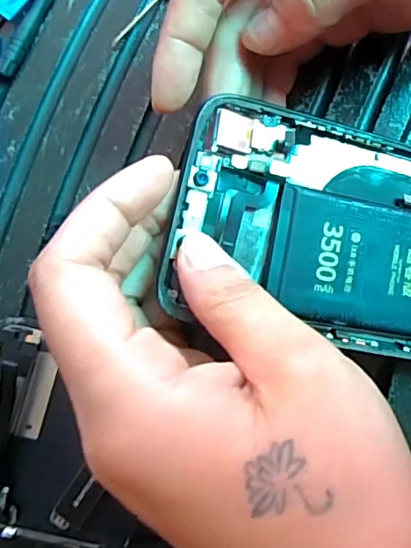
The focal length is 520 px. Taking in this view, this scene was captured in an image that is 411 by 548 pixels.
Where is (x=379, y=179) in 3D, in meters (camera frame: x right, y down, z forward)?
(0.065, -0.035, 0.184)

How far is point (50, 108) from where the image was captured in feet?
0.734

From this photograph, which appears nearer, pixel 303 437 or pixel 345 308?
pixel 303 437

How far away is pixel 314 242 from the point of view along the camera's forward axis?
0.583 feet

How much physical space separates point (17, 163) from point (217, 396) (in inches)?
5.80

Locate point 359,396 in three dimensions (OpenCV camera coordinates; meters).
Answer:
(0.038, 0.029, 0.132)

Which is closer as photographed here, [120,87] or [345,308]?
[345,308]

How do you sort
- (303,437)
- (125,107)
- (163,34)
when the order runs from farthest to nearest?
(125,107) > (163,34) > (303,437)

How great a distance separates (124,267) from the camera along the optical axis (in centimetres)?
17.2

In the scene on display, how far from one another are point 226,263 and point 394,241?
64 millimetres

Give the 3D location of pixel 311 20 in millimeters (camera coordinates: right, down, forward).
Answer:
(33, -79, 150)

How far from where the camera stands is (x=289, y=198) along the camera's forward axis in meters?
0.176

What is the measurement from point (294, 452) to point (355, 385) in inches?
0.94

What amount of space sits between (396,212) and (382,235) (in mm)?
11

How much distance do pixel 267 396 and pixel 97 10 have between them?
0.183 metres

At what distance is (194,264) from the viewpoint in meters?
0.162

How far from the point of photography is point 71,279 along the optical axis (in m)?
0.137

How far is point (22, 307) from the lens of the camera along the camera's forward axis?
0.734ft

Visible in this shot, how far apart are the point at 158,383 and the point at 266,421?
25 mm

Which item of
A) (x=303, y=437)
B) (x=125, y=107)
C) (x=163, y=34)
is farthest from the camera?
(x=125, y=107)

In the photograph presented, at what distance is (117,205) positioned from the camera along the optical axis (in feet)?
0.498

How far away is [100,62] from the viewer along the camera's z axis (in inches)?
8.68

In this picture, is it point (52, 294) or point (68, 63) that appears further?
point (68, 63)
